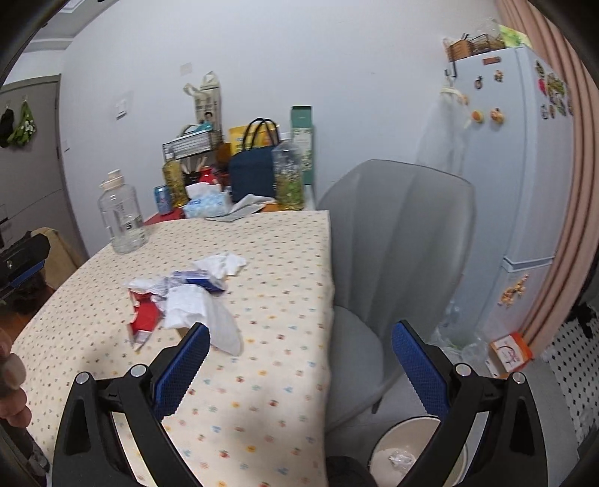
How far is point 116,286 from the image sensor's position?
0.366 metres

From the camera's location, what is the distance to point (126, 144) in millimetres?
936

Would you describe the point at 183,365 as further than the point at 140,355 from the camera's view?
No

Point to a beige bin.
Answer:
(385, 450)

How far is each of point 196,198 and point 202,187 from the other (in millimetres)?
41

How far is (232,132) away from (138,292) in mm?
743

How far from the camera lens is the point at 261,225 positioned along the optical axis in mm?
578

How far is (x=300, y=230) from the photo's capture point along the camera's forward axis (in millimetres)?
535

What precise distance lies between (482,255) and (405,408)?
735 millimetres

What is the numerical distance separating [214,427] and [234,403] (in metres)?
0.034

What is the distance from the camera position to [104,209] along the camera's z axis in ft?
1.428

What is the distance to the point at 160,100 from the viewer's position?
832 millimetres

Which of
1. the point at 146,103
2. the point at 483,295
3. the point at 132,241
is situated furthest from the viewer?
the point at 146,103

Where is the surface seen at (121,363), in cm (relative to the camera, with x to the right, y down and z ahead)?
(-23.8, 14.2, 21.3)

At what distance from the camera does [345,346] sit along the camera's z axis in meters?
0.587

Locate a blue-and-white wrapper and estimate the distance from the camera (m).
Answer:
[198, 279], 0.309 m

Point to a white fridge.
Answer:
(524, 168)

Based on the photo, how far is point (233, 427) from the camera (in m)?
0.165

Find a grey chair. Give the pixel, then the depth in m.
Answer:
(396, 239), 0.540 m

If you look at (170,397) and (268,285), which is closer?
(170,397)

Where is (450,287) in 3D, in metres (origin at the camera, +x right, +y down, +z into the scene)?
(0.267, 0.054, 0.341)

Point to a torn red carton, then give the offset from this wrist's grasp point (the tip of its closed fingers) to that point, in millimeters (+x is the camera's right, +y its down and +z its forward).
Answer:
[144, 317], offset (-237, 55, 154)
